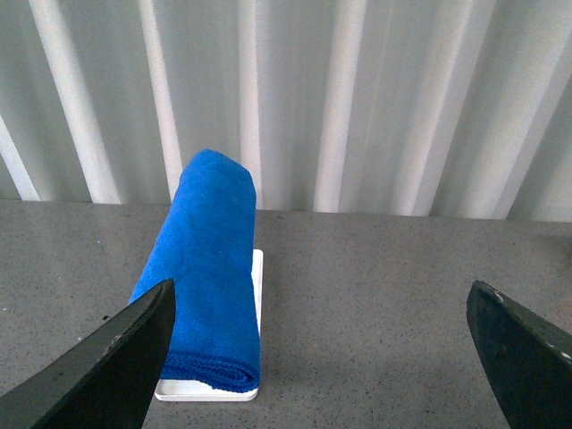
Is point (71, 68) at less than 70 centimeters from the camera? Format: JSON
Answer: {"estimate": true}
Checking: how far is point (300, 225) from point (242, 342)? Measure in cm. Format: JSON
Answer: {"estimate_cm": 39.3}
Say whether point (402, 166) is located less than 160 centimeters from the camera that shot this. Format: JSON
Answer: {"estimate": true}
